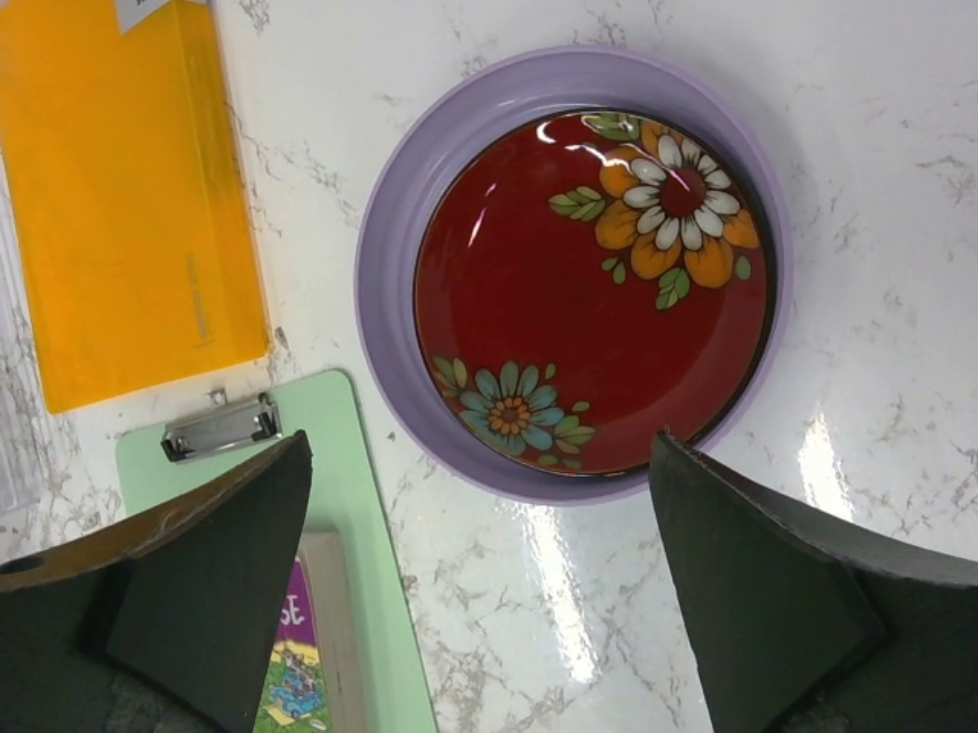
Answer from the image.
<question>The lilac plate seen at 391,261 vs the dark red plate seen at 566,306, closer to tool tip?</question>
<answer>the dark red plate</answer>
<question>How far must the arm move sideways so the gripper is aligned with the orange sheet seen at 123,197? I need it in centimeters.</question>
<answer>left 24.4 cm</answer>
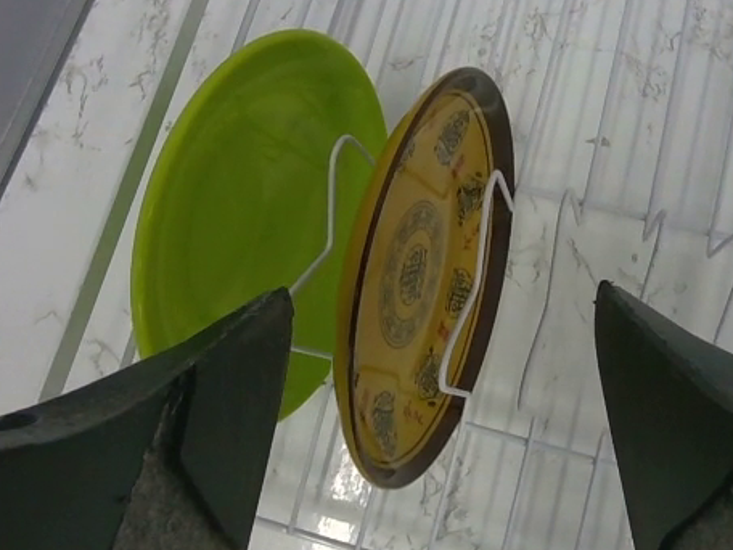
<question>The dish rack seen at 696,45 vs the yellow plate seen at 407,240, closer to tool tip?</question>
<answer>the yellow plate</answer>
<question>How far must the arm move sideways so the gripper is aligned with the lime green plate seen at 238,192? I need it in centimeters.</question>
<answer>left 6.5 cm</answer>
